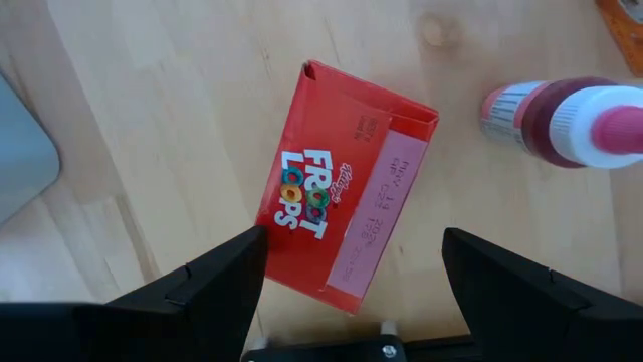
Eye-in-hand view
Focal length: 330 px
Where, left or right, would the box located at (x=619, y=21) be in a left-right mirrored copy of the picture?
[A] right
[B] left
B
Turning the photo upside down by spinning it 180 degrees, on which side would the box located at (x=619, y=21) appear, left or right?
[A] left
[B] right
A
